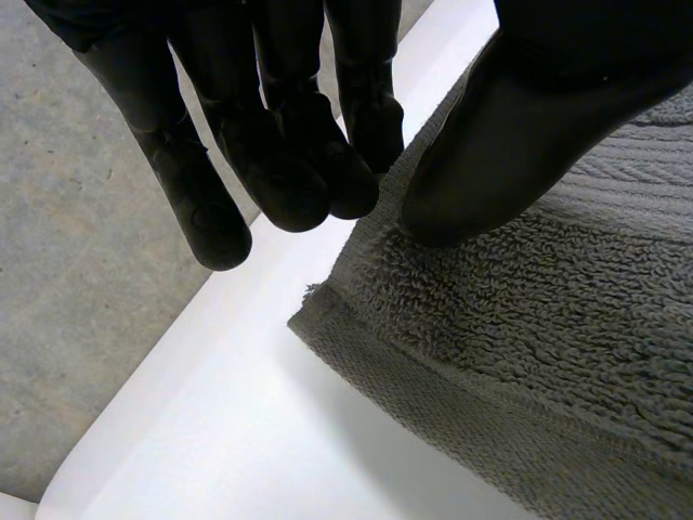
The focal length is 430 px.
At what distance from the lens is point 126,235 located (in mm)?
460

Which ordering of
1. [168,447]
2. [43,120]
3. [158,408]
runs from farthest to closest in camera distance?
[43,120] → [158,408] → [168,447]

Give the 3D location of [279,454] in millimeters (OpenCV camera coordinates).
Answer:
(-32, 91, 202)

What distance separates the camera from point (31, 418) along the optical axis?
43.8 centimetres

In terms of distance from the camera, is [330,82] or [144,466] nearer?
[144,466]

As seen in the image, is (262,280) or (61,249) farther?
(61,249)

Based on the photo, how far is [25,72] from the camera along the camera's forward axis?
1.316ft

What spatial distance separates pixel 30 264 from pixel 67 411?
0.529ft

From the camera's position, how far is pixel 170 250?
484mm

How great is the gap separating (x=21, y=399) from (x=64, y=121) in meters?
0.285

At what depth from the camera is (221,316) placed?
38.2cm

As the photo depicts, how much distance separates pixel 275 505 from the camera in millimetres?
183

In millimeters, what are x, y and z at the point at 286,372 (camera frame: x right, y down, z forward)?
(-35, 62, 244)

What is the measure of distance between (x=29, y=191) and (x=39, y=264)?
73mm

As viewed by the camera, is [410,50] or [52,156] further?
[410,50]

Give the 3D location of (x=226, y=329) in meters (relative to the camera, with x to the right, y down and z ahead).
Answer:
(-0.100, 0.055, 0.352)

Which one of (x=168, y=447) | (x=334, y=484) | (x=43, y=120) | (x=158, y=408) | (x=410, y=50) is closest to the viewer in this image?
(x=334, y=484)

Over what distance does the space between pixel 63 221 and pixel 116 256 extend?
0.060 meters

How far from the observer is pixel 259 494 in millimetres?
196

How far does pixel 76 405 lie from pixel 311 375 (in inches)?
14.65

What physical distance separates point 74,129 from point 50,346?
0.224 m

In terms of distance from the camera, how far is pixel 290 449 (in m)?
0.199

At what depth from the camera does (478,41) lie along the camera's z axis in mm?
377
